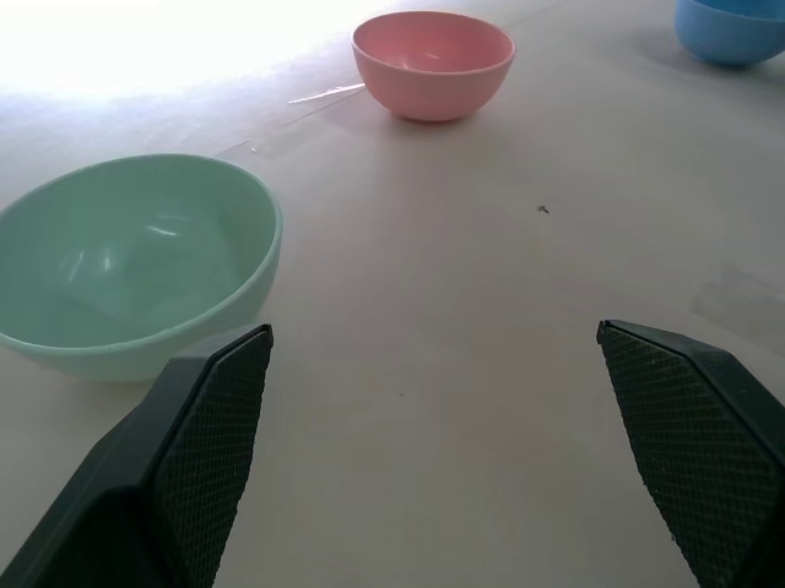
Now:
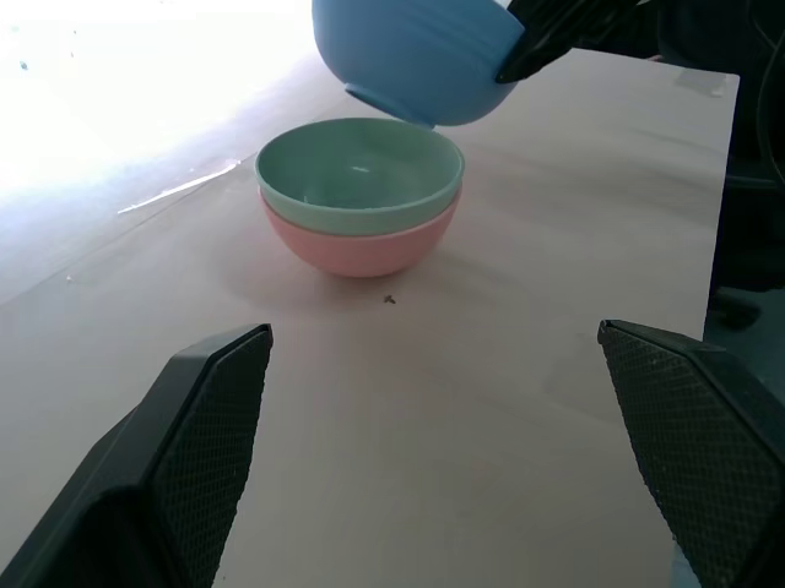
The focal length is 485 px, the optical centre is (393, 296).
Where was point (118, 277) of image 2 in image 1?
[295, 154]
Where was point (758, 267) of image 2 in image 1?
out of view
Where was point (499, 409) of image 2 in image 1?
[650, 313]
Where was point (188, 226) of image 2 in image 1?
[353, 121]
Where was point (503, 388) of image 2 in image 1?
[654, 297]
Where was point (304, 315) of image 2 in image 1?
[466, 209]
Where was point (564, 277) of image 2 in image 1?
[717, 216]
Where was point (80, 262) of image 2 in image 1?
[260, 138]
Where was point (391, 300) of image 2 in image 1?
[547, 209]
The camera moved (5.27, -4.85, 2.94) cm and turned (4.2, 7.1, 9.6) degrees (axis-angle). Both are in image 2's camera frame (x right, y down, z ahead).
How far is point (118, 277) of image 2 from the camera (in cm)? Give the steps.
Same point in image 1: (295, 154)
Lens distortion: small
Without the rotation = (295, 154) rotated by (-4.2, -7.1, -9.6) degrees = (213, 211)
Disparity in x = 213 - 118 = 95 px
Pixels from centre = 213 - 393 = -180 px
Depth = (focal length * move right - pixels from centre * move ahead) / disparity = (485 * 5.27 - (-180) * 2.94) / 95 = (2555.95 - (-529.2)) / 95 = 3085.15 / 95 = 32.5 cm
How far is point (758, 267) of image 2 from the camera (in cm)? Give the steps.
Same point in image 1: out of view, so can't triangulate
Depth by eye ≈ 79.0 cm
